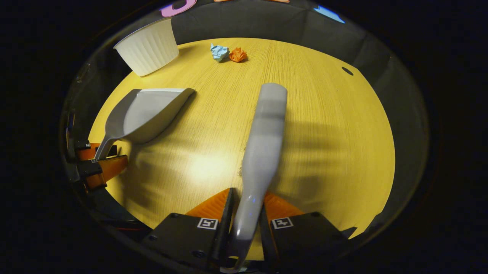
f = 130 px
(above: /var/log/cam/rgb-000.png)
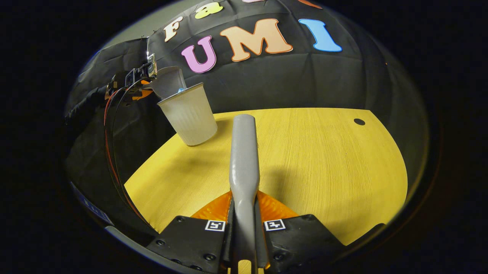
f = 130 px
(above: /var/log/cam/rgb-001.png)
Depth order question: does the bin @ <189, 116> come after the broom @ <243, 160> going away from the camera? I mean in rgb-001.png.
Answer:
yes
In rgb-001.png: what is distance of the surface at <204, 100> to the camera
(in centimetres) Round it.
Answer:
44
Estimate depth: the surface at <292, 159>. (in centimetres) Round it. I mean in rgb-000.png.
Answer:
17
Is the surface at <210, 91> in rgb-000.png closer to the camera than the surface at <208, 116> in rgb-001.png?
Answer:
yes
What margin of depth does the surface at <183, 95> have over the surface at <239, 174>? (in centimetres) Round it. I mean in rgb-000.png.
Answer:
3
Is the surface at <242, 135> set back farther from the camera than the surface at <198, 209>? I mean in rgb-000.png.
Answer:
yes
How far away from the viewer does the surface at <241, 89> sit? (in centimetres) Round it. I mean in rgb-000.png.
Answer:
22
